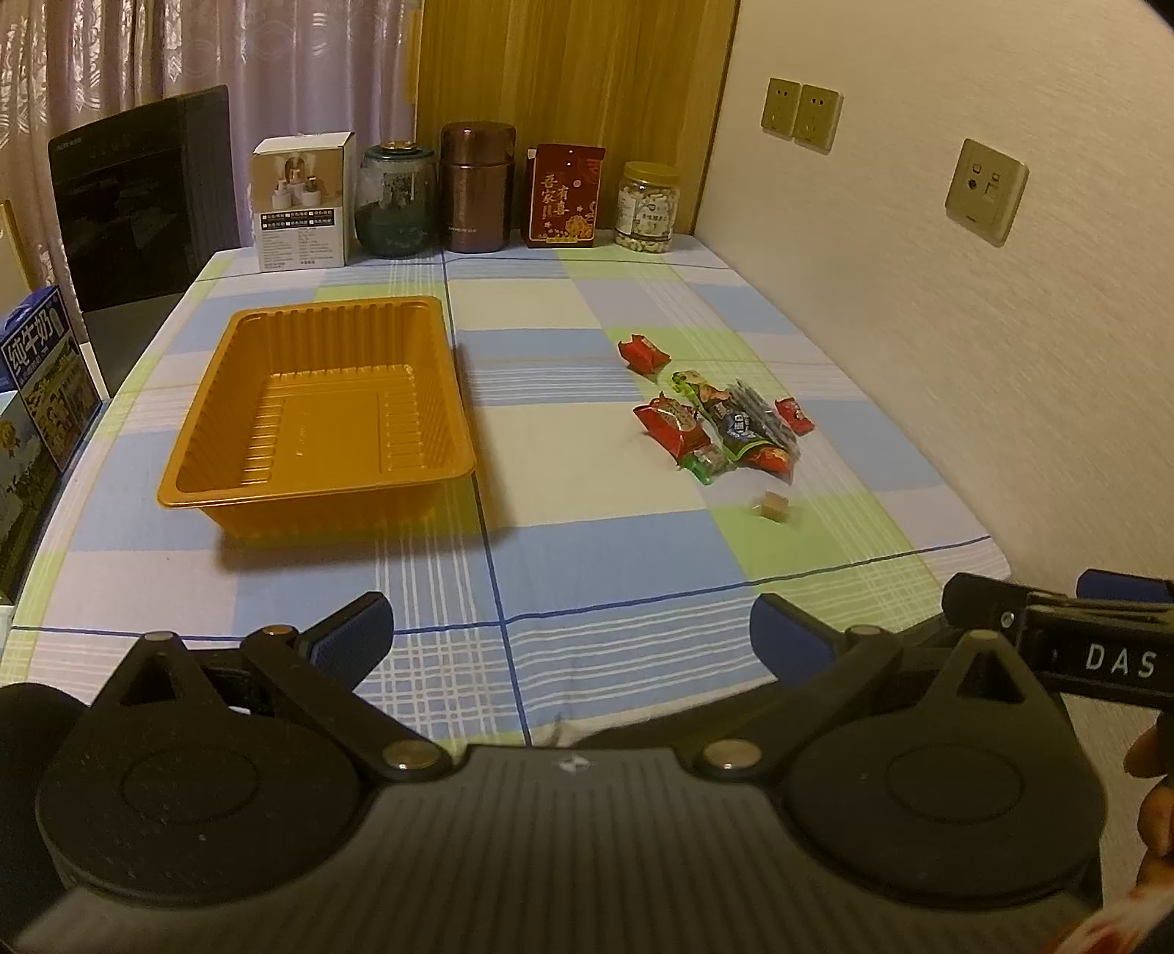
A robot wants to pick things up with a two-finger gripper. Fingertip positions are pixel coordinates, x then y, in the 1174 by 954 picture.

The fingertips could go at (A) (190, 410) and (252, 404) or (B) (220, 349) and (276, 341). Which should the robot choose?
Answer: A

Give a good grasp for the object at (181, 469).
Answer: [[405, 393], [473, 387]]

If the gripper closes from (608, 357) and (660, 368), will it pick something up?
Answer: Yes

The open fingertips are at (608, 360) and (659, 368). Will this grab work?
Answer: Yes

